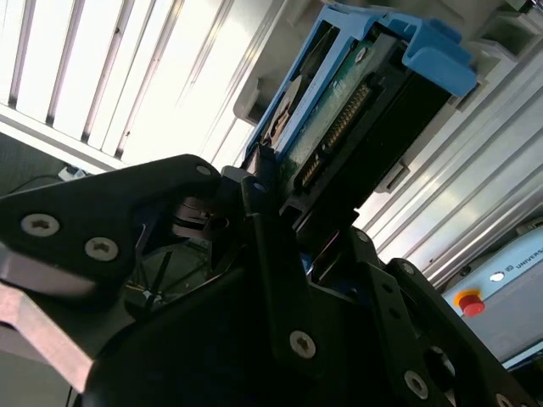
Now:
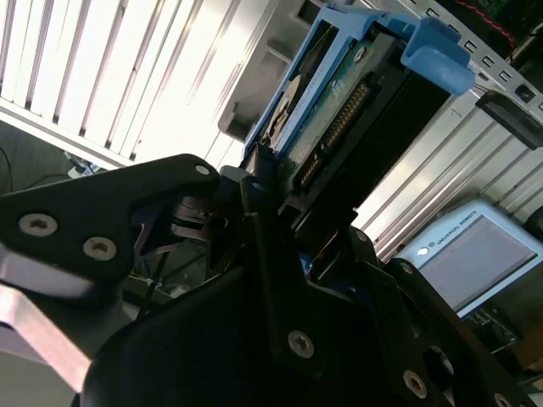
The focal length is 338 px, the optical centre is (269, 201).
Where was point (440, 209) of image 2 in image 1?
[519, 222]
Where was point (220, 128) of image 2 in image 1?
[236, 114]
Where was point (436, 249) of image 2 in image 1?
[514, 274]
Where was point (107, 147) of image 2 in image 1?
[84, 141]
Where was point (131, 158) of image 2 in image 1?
[117, 156]
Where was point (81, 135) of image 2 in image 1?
[49, 125]
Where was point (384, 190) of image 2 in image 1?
[449, 198]
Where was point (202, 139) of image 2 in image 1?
[211, 131]
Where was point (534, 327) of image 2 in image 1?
out of view
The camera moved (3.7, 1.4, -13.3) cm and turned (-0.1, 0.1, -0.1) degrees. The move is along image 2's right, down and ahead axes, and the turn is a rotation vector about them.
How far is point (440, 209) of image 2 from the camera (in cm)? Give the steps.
Match in image 1: (519, 222)
Lens distortion: small
With the camera's turn undone = (519, 222) rotated by (0.1, -0.1, 0.1) degrees = (518, 222)
Shift in x = 518 - 440 = 78 px
Pixels from centre = 518 - 269 = 249 px
Depth = (focal length * move right - pixels from centre * move ahead) / shift = (338 * 3.7 - 249 * (-13.3)) / 78 = (1250.6 - (-3311.7)) / 78 = 4562.3 / 78 = 58.5 cm
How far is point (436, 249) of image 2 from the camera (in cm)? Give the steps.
Match in image 1: (514, 274)
Lens distortion: small
With the camera's turn undone = (514, 274) rotated by (0.1, -0.1, 0.1) degrees = (513, 274)
Shift in x = 513 - 436 = 77 px
Pixels from centre = 513 - 269 = 244 px
Depth = (focal length * move right - pixels from centre * move ahead) / shift = (338 * 3.7 - 244 * (-13.3)) / 77 = (1250.6 - (-3245.2)) / 77 = 4495.8 / 77 = 58.4 cm
